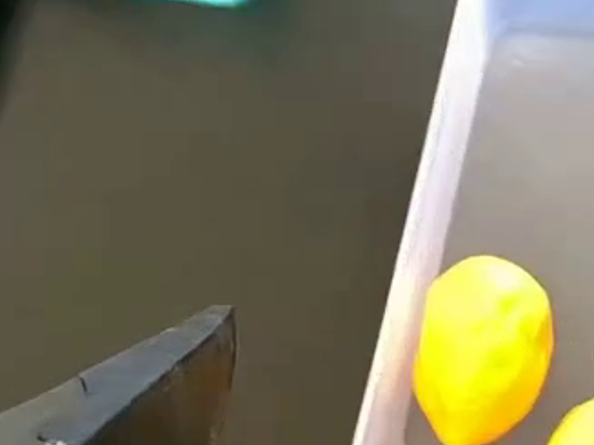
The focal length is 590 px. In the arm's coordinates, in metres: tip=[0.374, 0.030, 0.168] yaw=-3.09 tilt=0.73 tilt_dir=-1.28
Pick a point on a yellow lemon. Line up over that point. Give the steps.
Yellow lemon: at (485, 333)
Where the gripper would land: (464, 391)
Error right in the image ≈ 0.009 m
Error up in the image ≈ 0.022 m
Image right, in the arm's axes = (cos(yaw), sin(yaw)) = (cos(-3.09), sin(-3.09)) = (-0.999, -0.052)
Image up, in the arm's axes = (-sin(yaw), cos(yaw)) = (0.052, -0.999)
Move = error right × image right + error up × image up = 0.009 × (-0.999, -0.052) + 0.022 × (0.052, -0.999) = (-0.008, -0.022) m
Target = tip + move = (0.374, 0.030) + (-0.008, -0.022) = (0.366, 0.008) m
Distance to move = √((-0.008)² + (-0.022)²) = 0.023 m
Lined up to begin with (within 0.02 m)? 0.023 ≥ 0.02, so no
